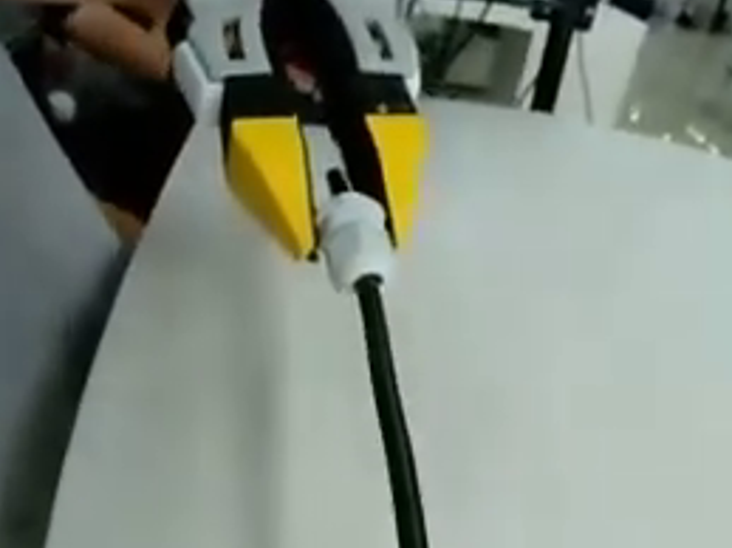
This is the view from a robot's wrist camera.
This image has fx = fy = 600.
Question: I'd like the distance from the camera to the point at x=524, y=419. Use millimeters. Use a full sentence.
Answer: Relative to the camera, the point at x=524, y=419 sits at a depth of 270 millimeters.

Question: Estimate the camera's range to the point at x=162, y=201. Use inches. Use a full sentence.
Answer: The estimated depth of the point at x=162, y=201 from the camera is 16.7 inches.

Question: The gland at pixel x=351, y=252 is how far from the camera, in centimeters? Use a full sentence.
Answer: Seen from the camera, the gland at pixel x=351, y=252 lies at a depth of 16.8 centimeters.

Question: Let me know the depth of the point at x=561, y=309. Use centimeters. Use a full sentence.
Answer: From where the picture was taken, the point at x=561, y=309 is about 34.6 centimeters away.

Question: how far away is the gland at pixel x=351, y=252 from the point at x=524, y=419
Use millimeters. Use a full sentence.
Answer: The gland at pixel x=351, y=252 lies at a distance from the point at x=524, y=419 of about 148 millimeters.

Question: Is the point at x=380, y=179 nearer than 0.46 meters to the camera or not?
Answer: Yes

